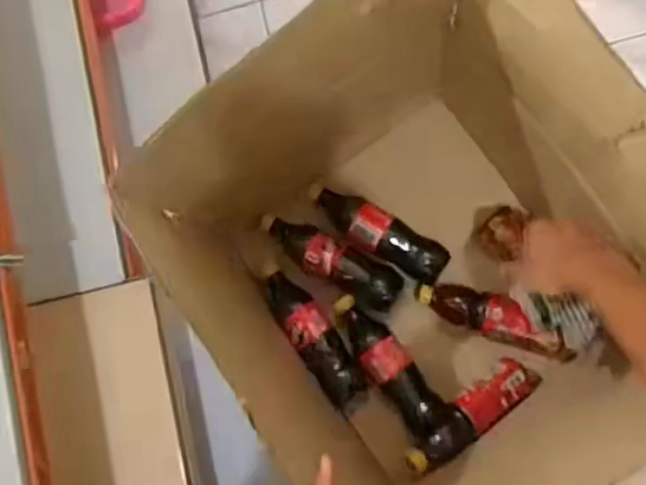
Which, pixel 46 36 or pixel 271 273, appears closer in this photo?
pixel 271 273

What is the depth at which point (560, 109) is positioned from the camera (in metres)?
0.627

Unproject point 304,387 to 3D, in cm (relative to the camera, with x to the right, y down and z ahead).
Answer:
(-2.4, 19.4, 90.9)

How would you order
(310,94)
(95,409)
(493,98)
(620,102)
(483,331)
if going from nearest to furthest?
(620,102)
(310,94)
(493,98)
(483,331)
(95,409)

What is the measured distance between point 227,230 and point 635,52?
1011 mm

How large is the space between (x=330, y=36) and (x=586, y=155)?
267 millimetres

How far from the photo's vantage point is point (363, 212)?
2.924 ft

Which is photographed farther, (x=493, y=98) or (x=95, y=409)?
(x=95, y=409)

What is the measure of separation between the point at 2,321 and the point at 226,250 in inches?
11.56

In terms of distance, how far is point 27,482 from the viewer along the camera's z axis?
2.131ft

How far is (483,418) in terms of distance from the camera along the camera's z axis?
0.845 m

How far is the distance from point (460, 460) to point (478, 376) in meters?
0.127

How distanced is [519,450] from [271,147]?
473 millimetres

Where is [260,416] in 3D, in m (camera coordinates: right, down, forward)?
(-0.082, 0.232, 0.904)

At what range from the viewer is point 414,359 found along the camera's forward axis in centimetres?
91.9

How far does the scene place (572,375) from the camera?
83.6 centimetres

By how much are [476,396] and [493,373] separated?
0.129 feet

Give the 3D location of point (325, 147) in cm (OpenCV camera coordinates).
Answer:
(0.4, -12.5, 89.4)

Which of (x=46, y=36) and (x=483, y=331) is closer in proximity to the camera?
(x=483, y=331)

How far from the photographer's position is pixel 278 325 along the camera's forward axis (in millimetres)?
909

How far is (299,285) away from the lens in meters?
0.917

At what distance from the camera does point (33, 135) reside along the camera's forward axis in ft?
3.343

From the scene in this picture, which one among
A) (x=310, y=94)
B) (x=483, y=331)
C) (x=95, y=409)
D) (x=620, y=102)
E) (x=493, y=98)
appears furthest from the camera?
(x=95, y=409)
